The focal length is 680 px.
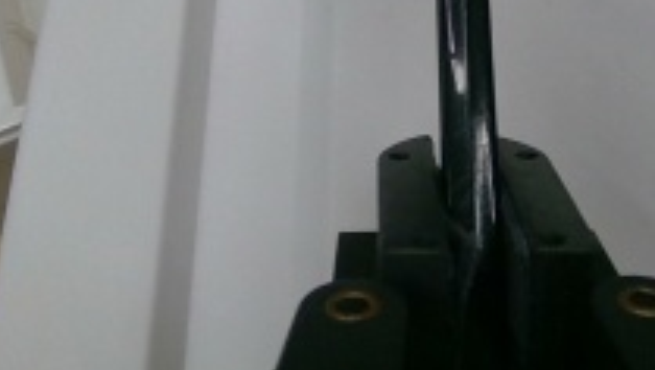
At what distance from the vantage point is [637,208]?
140 mm

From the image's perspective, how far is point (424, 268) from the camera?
76mm

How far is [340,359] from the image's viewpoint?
0.064m

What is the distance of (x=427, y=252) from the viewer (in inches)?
2.98

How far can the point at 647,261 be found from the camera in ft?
0.444

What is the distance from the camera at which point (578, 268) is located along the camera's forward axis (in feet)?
0.236

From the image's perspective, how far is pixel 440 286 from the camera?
76 millimetres

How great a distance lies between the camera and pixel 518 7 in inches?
6.33
